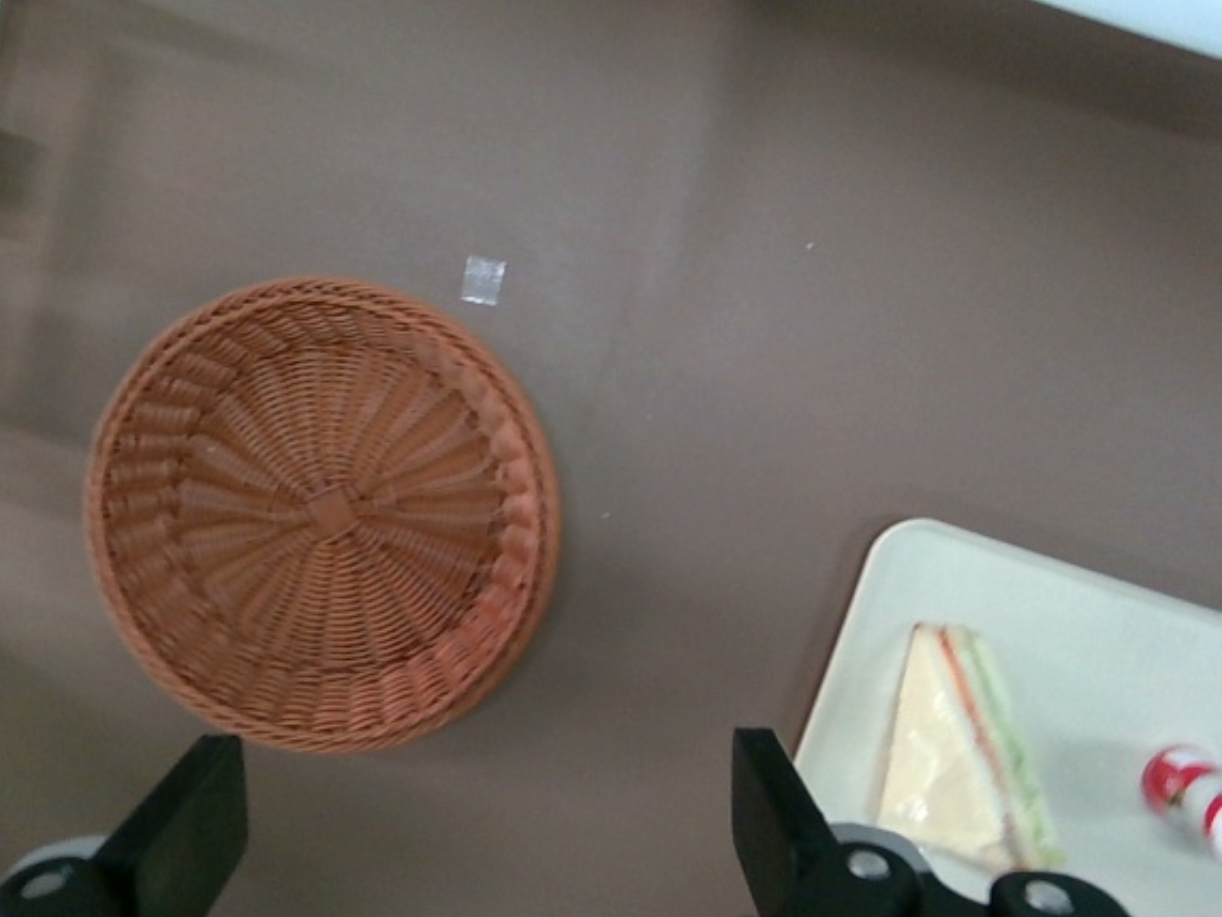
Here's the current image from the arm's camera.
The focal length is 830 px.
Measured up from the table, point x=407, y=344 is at 3 cm.
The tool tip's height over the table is 40 cm.
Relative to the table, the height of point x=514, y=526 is 3 cm.
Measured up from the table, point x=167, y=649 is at 5 cm.
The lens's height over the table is 56 cm.
